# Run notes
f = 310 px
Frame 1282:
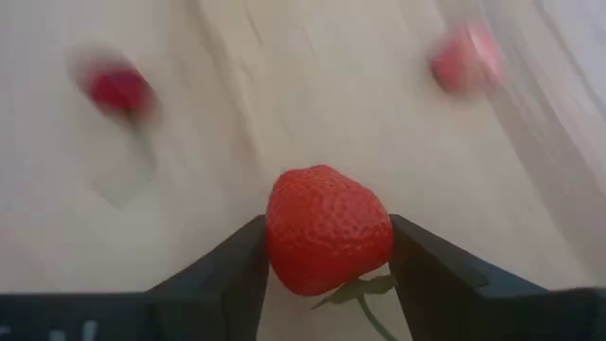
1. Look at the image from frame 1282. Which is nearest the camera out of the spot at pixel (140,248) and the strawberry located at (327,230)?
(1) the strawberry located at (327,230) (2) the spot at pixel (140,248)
1
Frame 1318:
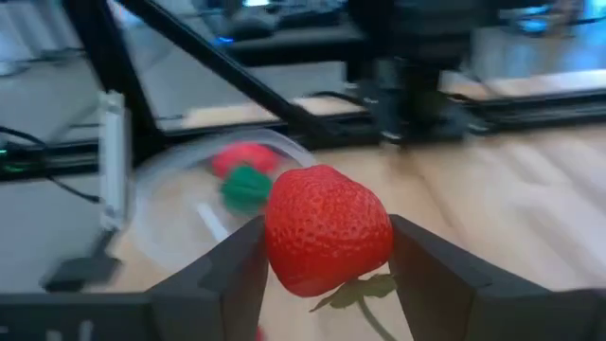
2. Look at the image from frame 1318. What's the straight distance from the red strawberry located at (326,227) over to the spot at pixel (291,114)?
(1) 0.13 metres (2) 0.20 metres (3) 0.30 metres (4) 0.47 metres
3
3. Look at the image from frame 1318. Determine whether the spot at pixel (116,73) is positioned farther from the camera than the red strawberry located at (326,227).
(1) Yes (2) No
1
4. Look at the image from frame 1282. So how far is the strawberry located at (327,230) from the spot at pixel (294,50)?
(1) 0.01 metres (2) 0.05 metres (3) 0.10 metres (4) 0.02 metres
3
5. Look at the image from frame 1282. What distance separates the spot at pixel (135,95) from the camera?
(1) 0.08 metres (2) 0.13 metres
2
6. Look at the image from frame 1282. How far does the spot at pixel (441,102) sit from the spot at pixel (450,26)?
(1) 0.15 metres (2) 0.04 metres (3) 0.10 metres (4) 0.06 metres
2
